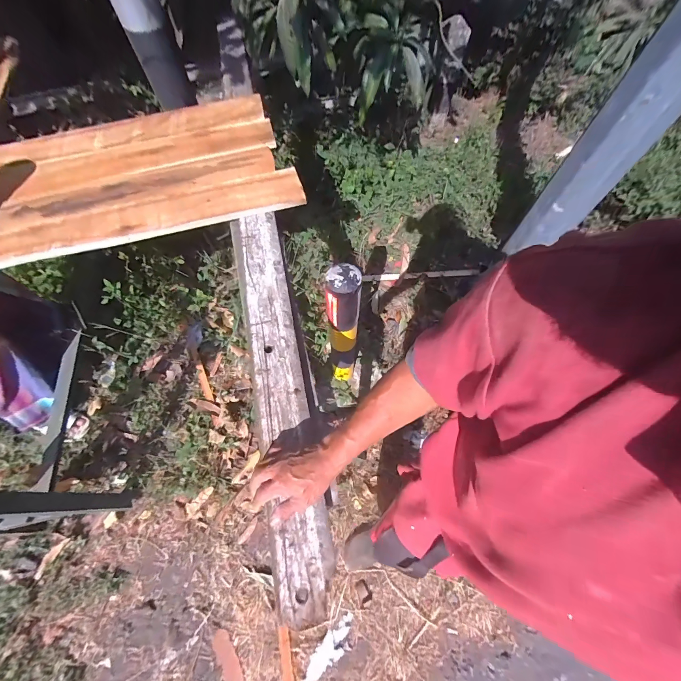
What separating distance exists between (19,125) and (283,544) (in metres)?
2.626

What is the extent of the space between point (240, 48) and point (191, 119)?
59.8 centimetres

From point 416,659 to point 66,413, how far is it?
1.633 metres

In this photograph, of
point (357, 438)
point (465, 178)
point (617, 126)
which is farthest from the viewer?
point (465, 178)

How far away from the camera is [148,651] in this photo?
3.459 ft

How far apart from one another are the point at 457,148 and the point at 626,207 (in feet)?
3.708

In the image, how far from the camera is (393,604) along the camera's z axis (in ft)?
3.680

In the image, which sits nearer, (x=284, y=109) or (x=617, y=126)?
(x=617, y=126)

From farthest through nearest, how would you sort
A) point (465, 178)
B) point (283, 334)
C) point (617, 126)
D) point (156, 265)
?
point (465, 178), point (156, 265), point (617, 126), point (283, 334)

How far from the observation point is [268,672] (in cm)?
103.9

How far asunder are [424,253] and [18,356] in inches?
70.14

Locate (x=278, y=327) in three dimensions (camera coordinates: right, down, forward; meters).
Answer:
(-0.132, -0.028, 0.655)

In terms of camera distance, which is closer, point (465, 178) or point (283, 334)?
point (283, 334)

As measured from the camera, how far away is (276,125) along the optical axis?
82.09 inches

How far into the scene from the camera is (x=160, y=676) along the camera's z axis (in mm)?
1031

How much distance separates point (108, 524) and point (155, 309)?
0.912 m

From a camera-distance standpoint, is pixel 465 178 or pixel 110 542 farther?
pixel 465 178

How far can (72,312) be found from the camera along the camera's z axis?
1.260 meters

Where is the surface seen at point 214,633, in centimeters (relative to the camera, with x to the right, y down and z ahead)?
(-43.7, 101.8, 107.6)

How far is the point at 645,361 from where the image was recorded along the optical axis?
15.5 centimetres

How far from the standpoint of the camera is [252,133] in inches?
35.88

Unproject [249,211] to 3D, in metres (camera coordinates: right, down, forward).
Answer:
(-0.231, -0.328, 0.785)

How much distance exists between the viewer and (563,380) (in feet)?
0.606
